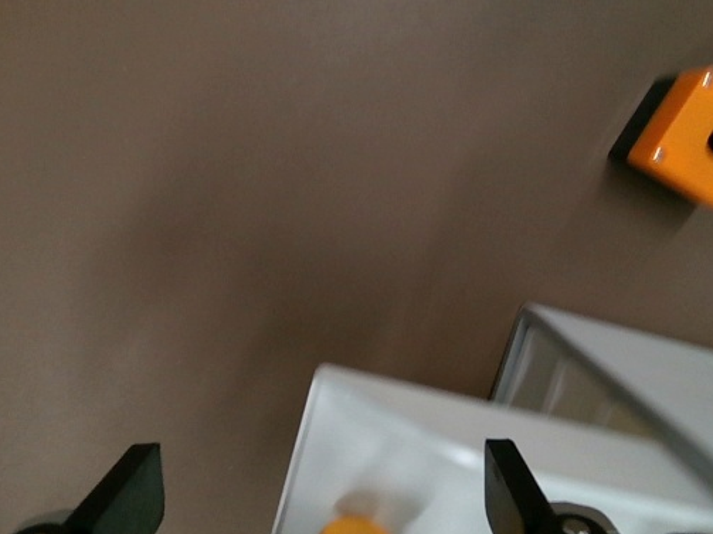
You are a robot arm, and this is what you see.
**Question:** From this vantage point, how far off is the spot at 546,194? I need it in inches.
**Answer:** The spot at 546,194 sits about 17.6 inches away.

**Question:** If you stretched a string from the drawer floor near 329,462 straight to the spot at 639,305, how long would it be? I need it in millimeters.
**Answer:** Around 347 millimeters, point to point.

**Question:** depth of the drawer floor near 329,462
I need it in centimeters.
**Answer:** Roughly 24.8 centimeters.

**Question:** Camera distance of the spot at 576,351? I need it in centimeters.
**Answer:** About 36.6 centimeters.

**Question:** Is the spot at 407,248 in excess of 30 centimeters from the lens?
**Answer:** Yes

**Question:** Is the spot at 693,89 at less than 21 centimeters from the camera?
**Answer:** No

